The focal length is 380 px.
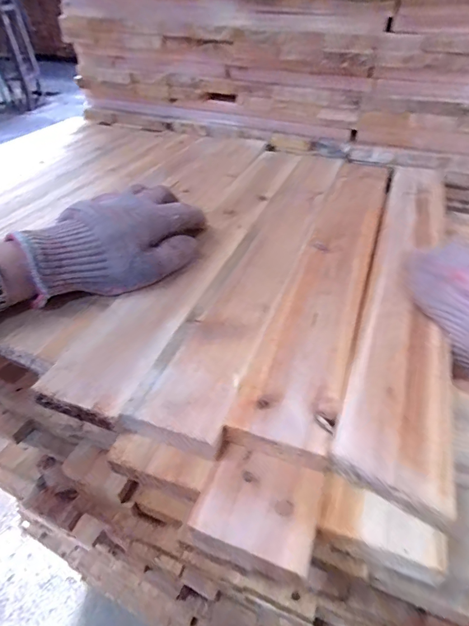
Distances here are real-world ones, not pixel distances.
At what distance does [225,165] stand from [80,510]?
1.505ft

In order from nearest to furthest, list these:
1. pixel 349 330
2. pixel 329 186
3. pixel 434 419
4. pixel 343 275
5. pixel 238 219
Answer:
pixel 434 419 < pixel 349 330 < pixel 343 275 < pixel 238 219 < pixel 329 186

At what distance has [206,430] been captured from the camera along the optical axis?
0.218 m

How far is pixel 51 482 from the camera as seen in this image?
0.416 metres

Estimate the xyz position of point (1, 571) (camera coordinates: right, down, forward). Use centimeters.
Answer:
(-81.6, 90.6, 134.4)

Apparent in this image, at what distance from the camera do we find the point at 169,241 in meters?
0.324

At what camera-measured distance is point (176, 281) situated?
324 millimetres

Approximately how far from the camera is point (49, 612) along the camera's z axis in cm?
124.3

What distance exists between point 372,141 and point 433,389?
0.471 m

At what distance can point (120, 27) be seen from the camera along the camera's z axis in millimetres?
588

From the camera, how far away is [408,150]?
54.3cm

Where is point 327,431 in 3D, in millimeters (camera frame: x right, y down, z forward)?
(52, 66, 215)

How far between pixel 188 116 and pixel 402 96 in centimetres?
33.6

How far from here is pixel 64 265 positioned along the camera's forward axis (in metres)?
0.279

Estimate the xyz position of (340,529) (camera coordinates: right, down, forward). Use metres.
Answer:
(0.053, 0.109, 0.192)

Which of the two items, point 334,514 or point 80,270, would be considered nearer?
point 334,514

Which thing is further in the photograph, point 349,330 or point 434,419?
point 349,330

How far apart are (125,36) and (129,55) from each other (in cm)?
2.6

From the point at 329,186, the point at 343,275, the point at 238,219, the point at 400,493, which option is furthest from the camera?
the point at 329,186

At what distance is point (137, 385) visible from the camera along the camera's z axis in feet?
0.794

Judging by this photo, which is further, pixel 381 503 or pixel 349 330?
pixel 349 330

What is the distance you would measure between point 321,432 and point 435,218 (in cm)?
31.2

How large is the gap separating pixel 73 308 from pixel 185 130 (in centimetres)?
46.9
